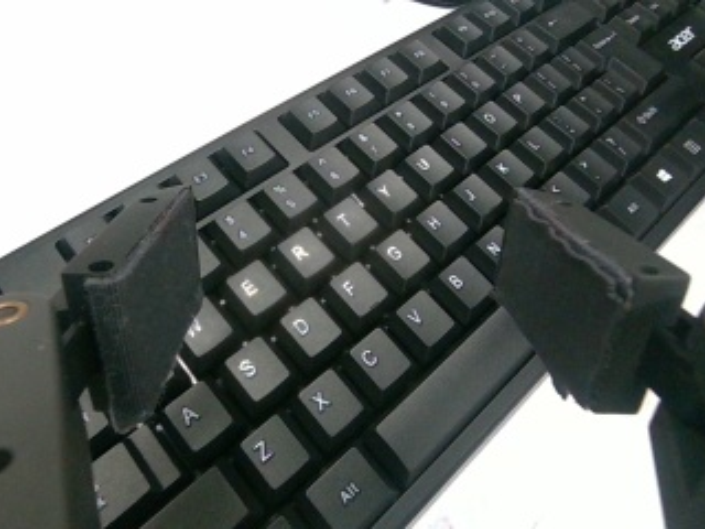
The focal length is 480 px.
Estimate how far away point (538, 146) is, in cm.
17.7
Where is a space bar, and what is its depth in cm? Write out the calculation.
Pixel: (421, 424)
Endpoints: (429, 374), (473, 418)
Size in the image = sqrt((473 - 429)^2 + (418 - 374)^2) = 62 px
Actual size: about 1.7 cm
Distance from the camera = focal length * actual size / size in the image = 480 * 1.7 / 62 = 13.2 cm
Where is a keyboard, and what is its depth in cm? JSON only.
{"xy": [360, 366], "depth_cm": 13.3}
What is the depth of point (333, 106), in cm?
17.8
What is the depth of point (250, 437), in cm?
12.1
